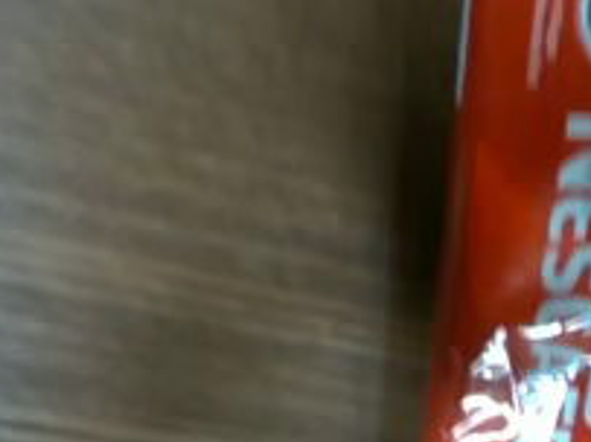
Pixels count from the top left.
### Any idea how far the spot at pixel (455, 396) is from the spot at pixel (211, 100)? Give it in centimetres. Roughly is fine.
Best guess: 4 centimetres.

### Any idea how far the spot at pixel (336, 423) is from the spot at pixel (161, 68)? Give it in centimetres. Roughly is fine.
Best guess: 5 centimetres.

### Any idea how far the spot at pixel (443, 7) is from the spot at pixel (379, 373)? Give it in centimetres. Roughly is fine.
Best guess: 5 centimetres.

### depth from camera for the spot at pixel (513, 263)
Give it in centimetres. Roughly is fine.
Its depth is about 10 centimetres.

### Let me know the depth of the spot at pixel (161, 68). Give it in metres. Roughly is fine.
Somewhere near 0.11 metres.

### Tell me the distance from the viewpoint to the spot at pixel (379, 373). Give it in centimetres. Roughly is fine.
12 centimetres.

